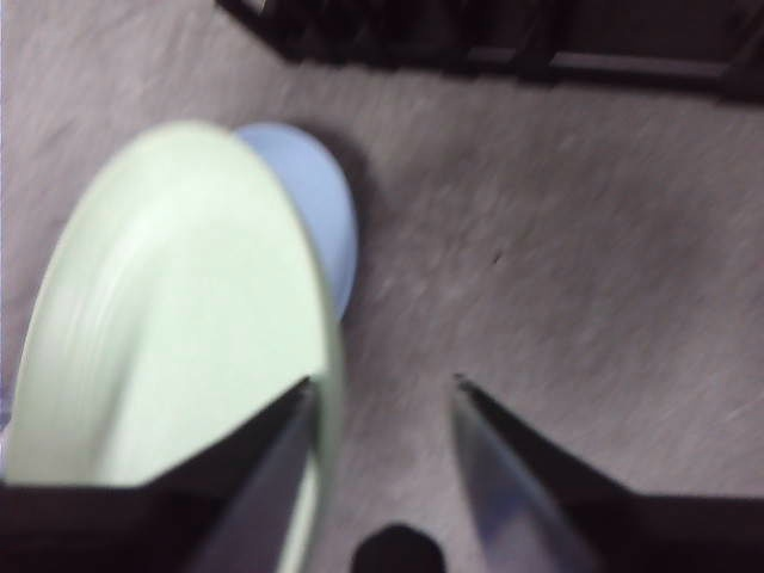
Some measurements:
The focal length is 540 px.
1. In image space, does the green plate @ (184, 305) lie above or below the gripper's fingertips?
above
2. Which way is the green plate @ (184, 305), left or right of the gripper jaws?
left
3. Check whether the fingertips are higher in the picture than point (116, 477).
yes
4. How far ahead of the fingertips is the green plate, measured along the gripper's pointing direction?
about 5.9 cm
